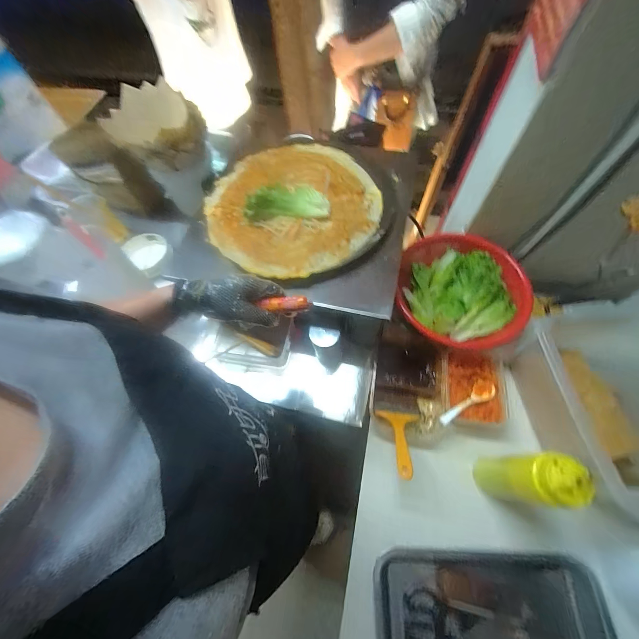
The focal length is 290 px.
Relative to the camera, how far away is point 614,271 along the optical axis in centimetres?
61.2

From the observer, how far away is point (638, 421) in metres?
0.55

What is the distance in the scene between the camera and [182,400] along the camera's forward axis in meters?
0.25

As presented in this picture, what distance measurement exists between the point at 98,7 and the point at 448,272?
153.2 cm

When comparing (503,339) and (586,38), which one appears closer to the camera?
(586,38)

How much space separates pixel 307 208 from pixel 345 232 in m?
0.09

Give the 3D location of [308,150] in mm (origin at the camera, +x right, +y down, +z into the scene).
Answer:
(-26, -391, 678)

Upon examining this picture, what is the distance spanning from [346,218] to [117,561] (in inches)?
22.22

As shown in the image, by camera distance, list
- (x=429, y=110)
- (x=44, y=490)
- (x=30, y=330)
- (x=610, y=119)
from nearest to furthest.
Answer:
(x=44, y=490)
(x=30, y=330)
(x=610, y=119)
(x=429, y=110)

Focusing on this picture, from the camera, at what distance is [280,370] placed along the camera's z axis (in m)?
0.68

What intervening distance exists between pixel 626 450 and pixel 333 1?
141.7 centimetres

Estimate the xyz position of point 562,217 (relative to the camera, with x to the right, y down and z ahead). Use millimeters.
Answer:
(482, -202, 582)

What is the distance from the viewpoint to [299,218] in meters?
0.58

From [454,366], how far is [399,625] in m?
0.45

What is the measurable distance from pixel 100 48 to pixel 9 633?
70.94 inches

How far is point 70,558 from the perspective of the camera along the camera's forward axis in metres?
0.13

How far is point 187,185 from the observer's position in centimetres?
84.7

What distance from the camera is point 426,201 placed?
1.17 m

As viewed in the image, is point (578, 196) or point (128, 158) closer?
point (578, 196)

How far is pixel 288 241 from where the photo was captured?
0.57m

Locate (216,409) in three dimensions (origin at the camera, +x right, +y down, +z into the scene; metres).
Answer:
(-0.095, 0.083, 0.270)

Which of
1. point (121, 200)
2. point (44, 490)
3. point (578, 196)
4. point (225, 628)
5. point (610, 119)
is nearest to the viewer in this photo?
point (44, 490)

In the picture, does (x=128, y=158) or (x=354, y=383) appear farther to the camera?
(x=128, y=158)
